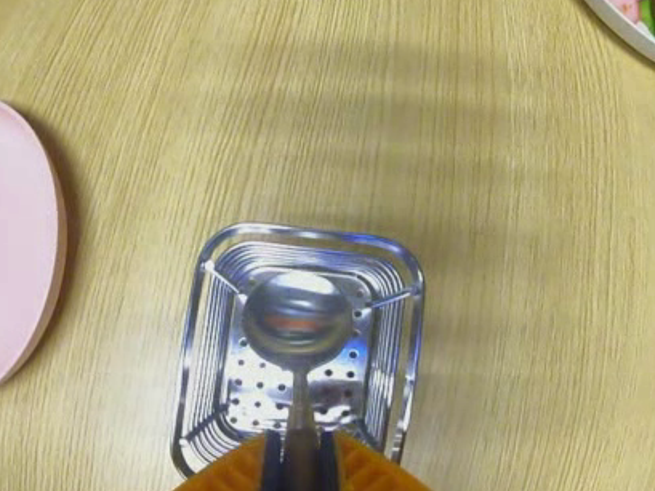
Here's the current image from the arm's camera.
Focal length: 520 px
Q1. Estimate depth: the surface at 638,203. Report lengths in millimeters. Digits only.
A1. 273

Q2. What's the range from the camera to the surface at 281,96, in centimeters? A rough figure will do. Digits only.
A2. 28

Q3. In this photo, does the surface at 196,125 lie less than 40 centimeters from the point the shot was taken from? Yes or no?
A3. yes

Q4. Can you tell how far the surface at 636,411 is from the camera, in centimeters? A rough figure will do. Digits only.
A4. 24

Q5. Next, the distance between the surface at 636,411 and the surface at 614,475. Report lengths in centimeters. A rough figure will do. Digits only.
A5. 4

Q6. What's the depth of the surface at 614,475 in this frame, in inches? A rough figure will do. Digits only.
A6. 9

